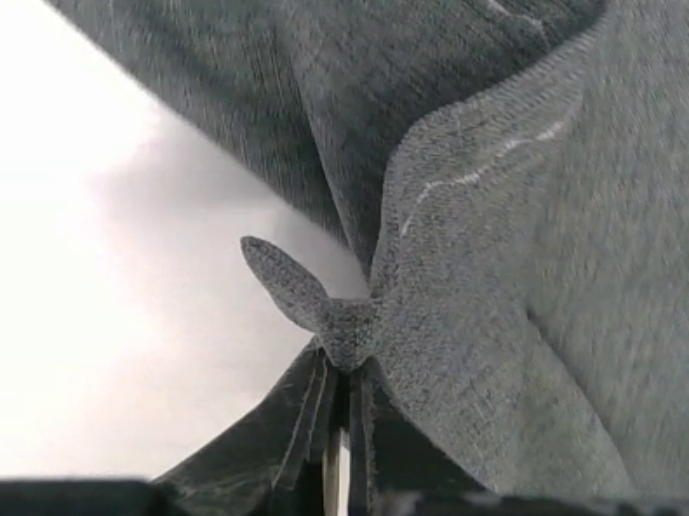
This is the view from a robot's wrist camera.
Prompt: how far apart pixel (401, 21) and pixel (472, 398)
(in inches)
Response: about 4.2 in

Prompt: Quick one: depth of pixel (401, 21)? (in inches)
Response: about 6.9 in

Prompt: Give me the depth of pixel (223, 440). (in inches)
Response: about 3.7 in

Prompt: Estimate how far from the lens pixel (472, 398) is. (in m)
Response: about 0.199 m

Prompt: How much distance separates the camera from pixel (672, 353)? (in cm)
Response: about 24.6 cm

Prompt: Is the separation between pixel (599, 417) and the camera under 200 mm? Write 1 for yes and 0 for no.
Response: 0

